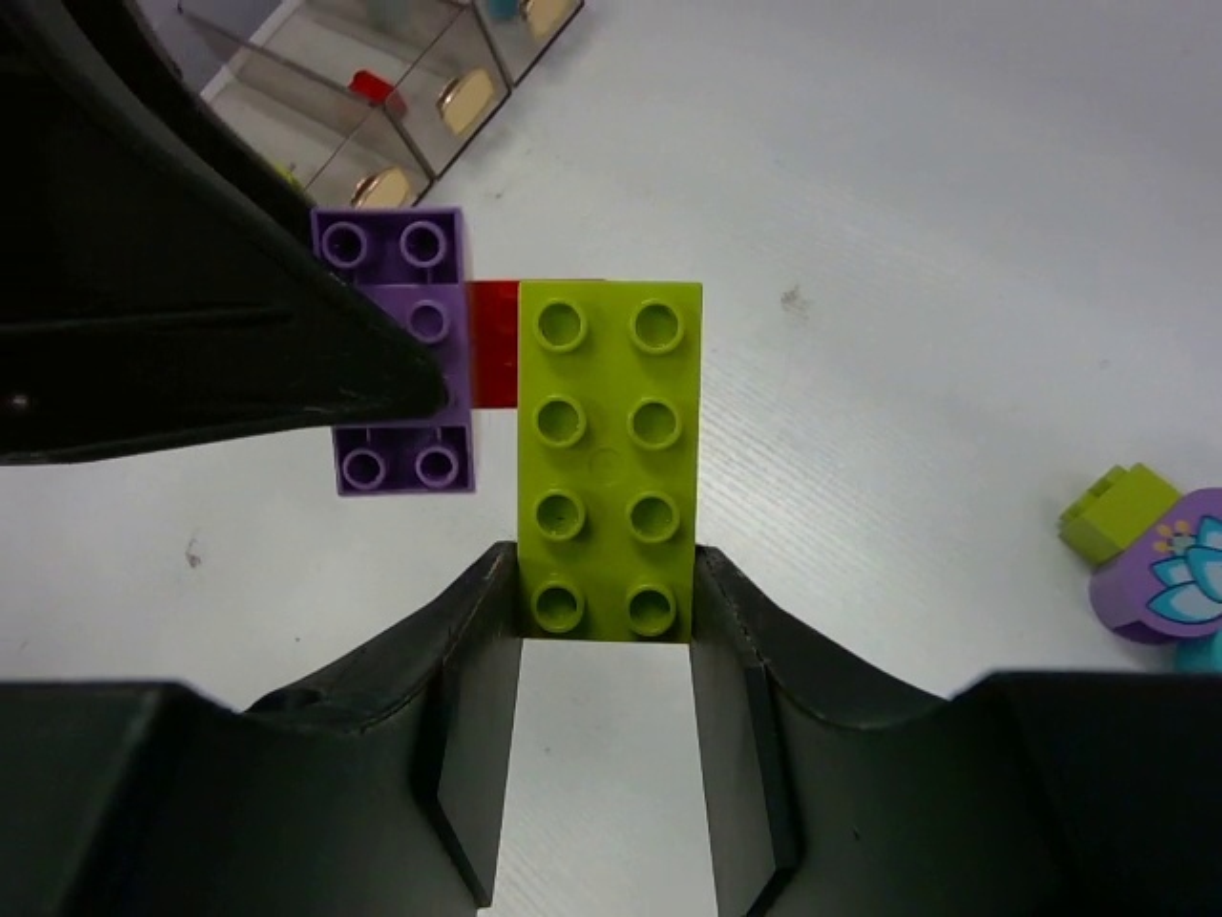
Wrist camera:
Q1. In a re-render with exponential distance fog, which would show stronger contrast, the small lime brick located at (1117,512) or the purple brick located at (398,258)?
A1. The purple brick.

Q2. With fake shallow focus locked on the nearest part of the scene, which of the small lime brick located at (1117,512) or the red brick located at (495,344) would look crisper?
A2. The red brick.

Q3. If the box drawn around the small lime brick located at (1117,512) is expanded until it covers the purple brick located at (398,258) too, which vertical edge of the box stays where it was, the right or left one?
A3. Right.

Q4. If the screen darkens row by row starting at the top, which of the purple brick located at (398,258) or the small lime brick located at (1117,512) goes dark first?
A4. The purple brick.

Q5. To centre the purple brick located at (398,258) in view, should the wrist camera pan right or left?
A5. Left.

